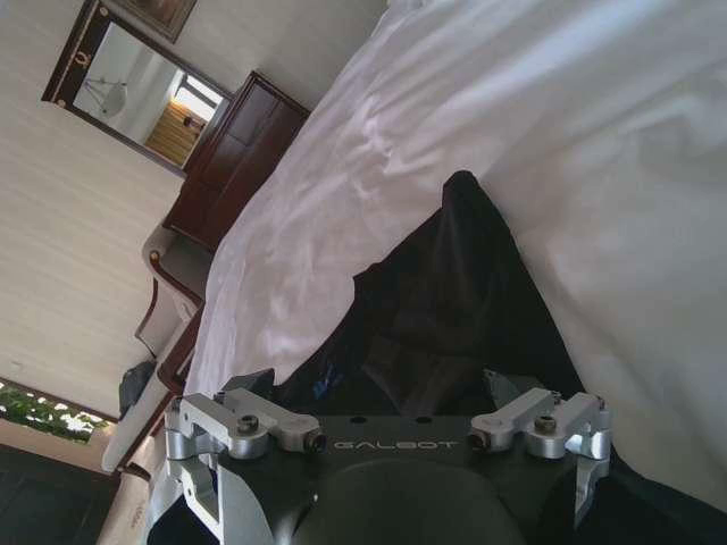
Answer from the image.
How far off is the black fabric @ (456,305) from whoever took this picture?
322 mm

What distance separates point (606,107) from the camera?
292 mm

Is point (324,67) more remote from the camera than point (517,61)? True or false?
true

